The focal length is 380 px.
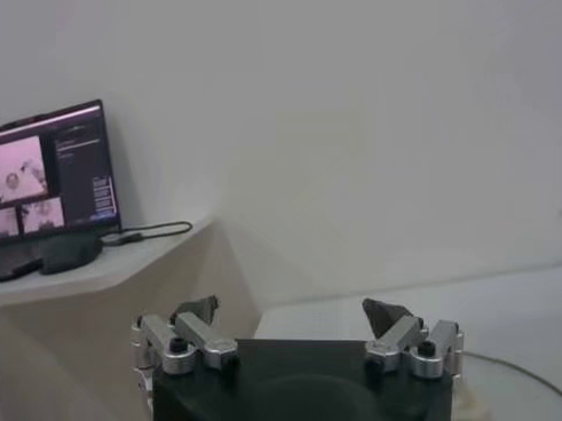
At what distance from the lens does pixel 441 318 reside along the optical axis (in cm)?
55.9

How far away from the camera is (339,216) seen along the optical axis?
69.4 centimetres

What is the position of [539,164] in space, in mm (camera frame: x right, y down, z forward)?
(436, -78, 638)

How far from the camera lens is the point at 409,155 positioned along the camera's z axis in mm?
664

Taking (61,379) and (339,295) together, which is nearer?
(339,295)

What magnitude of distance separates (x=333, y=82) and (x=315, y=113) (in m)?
0.061

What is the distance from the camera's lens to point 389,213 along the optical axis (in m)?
0.681

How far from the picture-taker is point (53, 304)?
31.46 inches

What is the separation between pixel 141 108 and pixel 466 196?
61.7cm

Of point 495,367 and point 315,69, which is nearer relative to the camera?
point 495,367

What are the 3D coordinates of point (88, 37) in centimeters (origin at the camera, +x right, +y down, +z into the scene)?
(-36.7, -33.0, 71.5)

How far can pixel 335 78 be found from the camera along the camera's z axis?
663mm

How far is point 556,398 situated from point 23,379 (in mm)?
998

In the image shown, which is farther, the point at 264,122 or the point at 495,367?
the point at 264,122

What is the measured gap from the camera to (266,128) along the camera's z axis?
0.691 meters

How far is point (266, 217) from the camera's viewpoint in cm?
71.3

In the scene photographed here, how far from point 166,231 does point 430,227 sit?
453mm

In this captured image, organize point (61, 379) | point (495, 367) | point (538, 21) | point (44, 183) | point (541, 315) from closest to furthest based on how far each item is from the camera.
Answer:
point (495, 367) < point (541, 315) < point (538, 21) < point (44, 183) < point (61, 379)

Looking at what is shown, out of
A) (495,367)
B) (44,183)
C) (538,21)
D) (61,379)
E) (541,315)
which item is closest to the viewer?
(495,367)

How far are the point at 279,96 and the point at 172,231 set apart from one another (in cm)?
30.8

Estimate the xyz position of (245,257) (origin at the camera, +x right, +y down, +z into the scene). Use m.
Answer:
(-0.069, 0.092, 0.729)

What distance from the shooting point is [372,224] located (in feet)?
2.255

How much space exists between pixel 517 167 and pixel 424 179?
6.06 inches
